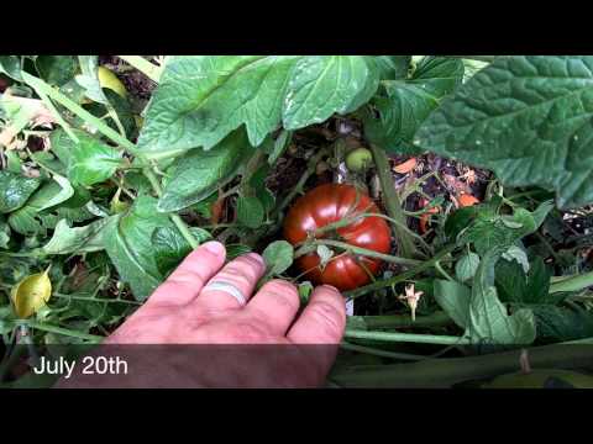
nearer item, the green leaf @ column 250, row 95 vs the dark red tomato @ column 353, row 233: The green leaf.
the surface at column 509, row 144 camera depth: 459 millimeters.
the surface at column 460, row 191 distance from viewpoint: 828 millimeters.
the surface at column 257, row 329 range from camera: 561 millimeters.
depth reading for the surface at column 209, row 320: 563 millimeters.
